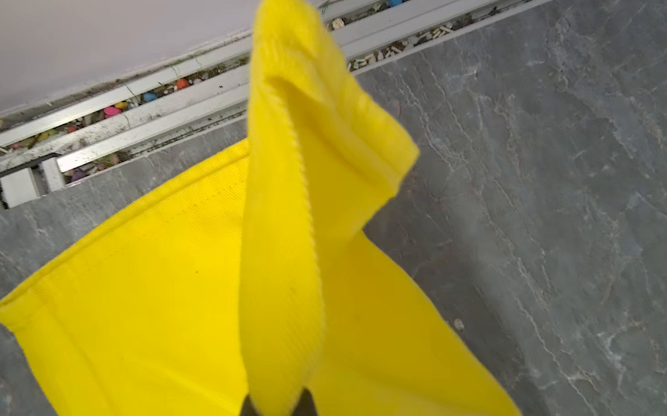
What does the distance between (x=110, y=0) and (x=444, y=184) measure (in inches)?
8.95

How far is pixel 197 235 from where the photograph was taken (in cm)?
24.0

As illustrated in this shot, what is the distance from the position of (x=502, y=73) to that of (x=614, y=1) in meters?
0.089

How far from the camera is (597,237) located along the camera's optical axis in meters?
0.291

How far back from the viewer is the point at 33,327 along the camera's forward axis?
221 millimetres

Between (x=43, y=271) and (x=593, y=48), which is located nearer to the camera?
(x=43, y=271)

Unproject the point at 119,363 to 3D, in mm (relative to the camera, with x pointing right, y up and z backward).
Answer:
(-133, -90, -229)

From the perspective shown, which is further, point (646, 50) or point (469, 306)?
point (646, 50)

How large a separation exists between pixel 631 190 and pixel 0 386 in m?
0.420

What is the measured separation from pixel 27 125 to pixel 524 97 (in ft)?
1.158

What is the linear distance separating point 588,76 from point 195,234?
27.5 cm

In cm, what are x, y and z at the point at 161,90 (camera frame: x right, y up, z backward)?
(-13.3, 8.5, -28.6)

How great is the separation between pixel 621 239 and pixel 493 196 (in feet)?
0.287

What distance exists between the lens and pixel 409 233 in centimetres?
26.7

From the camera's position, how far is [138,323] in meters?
0.232

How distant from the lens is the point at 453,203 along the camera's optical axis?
27.3 centimetres

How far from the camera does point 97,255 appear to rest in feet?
0.749

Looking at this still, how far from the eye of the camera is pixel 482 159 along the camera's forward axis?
277 millimetres

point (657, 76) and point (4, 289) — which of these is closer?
point (4, 289)

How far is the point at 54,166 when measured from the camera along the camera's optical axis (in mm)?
241

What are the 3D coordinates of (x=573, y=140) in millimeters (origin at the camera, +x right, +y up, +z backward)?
(153, 42, -289)
